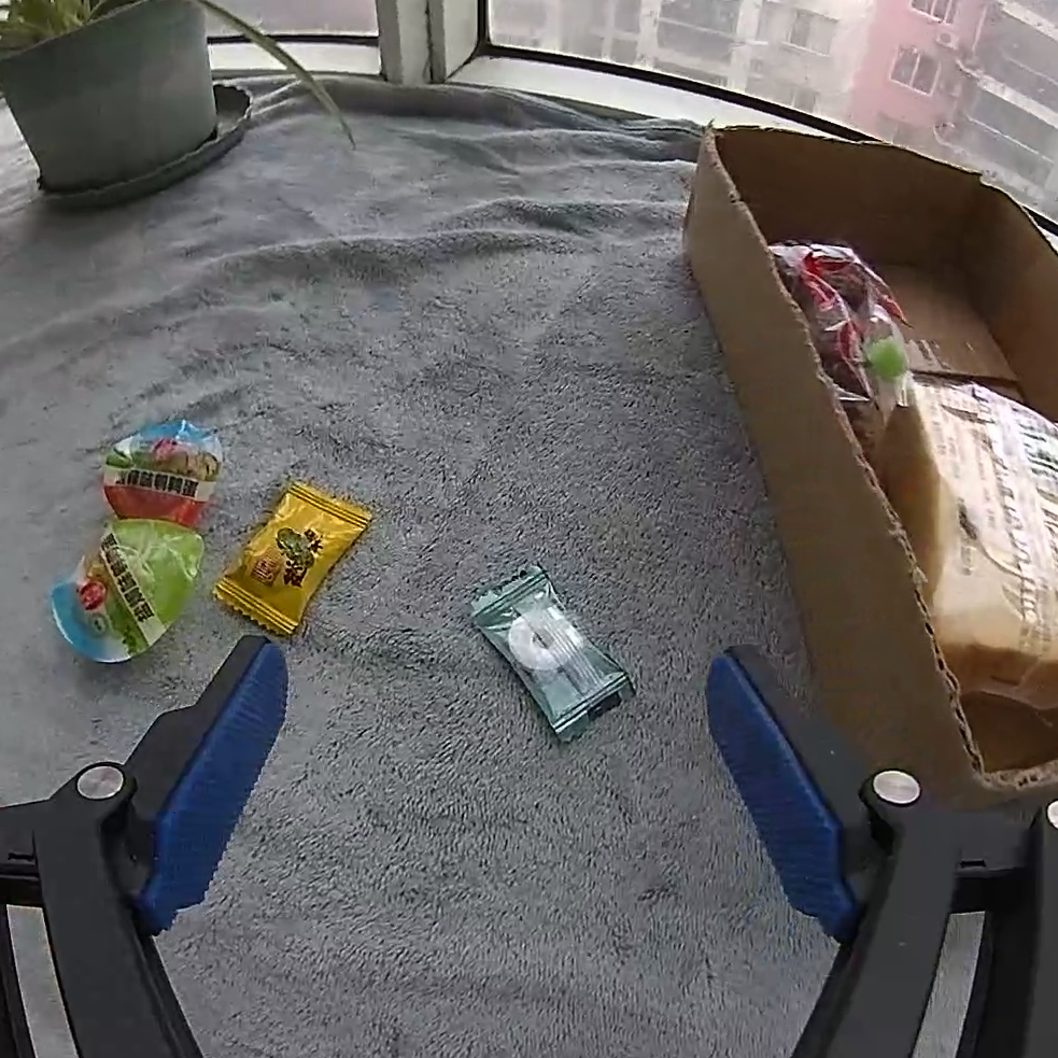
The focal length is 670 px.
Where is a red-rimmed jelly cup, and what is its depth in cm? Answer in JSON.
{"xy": [163, 473], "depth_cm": 19.1}
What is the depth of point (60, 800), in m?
0.06
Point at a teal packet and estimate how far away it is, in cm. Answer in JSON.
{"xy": [550, 650], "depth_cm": 17.2}
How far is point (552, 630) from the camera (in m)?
0.18
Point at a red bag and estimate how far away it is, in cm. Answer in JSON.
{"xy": [842, 300], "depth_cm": 19.4}
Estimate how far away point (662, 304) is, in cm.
25.9
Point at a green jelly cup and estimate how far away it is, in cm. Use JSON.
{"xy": [125, 590], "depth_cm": 16.7}
